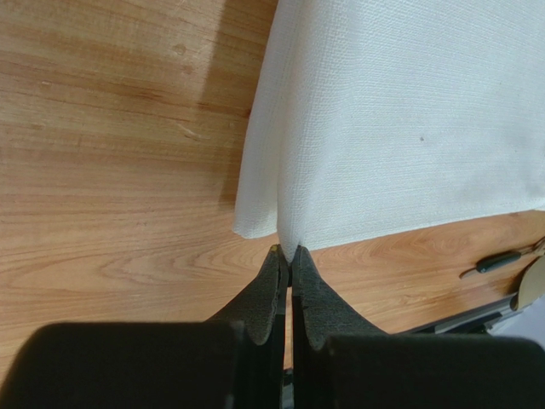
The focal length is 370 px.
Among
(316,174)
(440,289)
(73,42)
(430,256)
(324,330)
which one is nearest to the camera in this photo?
(324,330)

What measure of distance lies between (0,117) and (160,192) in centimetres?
5.5

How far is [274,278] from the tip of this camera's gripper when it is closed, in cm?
4.3

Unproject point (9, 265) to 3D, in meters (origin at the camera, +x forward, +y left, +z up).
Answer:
(0.139, 0.096, -0.022)

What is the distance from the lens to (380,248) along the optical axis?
0.875 feet

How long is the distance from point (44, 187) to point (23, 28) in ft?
0.166

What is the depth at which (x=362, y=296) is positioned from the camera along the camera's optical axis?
0.317m

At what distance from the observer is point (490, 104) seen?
18.9 cm

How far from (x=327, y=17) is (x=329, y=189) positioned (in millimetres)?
70

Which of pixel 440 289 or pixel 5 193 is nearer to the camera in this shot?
pixel 5 193

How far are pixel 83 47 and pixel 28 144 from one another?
0.114 feet

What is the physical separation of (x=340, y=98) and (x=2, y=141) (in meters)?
0.108

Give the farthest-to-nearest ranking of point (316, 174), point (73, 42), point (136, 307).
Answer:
point (136, 307) > point (316, 174) > point (73, 42)

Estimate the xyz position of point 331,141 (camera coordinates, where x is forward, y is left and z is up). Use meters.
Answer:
(0.144, -0.024, 0.025)

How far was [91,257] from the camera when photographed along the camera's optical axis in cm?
15.4

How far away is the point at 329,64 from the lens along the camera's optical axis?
125 mm

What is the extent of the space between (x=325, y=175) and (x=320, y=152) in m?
0.015

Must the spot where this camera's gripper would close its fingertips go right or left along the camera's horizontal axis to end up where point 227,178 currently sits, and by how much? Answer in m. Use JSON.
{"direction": "left", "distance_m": 0.026}

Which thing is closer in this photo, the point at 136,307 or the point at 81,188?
the point at 81,188

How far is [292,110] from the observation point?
125mm

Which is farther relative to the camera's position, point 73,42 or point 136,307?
point 136,307

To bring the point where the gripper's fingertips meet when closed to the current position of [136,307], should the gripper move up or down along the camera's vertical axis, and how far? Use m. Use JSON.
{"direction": "down", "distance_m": 0.032}

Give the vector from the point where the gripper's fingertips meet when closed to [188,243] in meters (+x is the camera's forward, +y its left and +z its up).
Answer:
(0.024, 0.046, 0.002)

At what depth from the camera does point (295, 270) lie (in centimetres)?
11.2

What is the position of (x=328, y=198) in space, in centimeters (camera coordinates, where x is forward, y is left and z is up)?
(16.4, -2.5, 0.3)

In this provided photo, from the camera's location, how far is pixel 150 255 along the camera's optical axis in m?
0.167

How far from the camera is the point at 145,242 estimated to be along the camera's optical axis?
16.1 centimetres
